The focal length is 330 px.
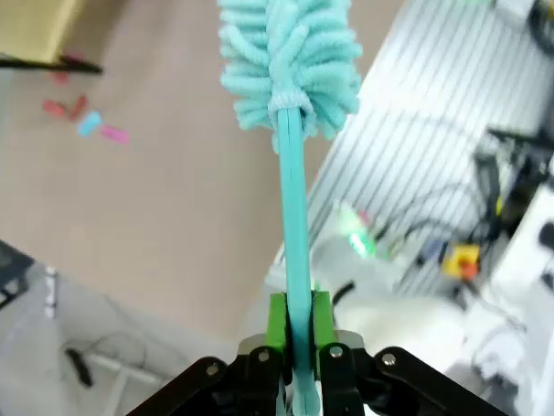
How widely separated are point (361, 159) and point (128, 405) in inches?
88.59

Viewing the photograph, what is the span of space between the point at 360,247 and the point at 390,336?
261mm

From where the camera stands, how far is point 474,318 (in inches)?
26.51

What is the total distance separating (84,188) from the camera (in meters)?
0.52

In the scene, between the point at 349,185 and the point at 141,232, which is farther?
the point at 349,185

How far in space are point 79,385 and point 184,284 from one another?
2091 mm

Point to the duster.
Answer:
[290, 55]

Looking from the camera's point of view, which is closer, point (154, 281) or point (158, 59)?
point (158, 59)

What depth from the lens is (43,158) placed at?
1.617ft

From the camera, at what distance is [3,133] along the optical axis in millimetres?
471

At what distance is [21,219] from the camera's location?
52.5cm

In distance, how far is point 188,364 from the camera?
1.74 meters

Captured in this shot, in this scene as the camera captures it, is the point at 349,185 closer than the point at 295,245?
No

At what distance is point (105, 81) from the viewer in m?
0.46

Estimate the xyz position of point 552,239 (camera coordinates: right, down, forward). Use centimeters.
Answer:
(65.4, 6.8, 59.1)

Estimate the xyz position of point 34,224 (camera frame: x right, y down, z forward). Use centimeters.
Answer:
(-47.7, 2.9, 52.9)

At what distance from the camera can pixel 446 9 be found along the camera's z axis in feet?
1.87

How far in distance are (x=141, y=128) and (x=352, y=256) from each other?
1.458 ft
